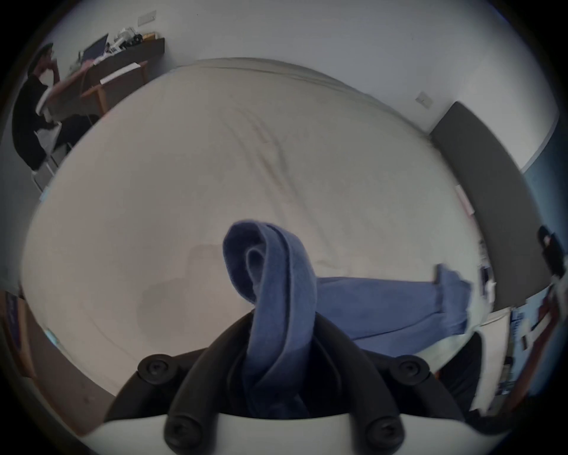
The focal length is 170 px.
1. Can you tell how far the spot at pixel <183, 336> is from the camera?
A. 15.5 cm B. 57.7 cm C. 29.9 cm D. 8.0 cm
A
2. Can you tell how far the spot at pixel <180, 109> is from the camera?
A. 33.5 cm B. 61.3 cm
A
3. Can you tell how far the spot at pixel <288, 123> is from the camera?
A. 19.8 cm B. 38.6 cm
B
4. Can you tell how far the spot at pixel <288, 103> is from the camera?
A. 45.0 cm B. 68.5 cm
A
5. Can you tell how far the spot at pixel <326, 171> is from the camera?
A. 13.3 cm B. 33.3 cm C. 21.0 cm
B
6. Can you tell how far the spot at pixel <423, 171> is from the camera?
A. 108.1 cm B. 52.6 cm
B
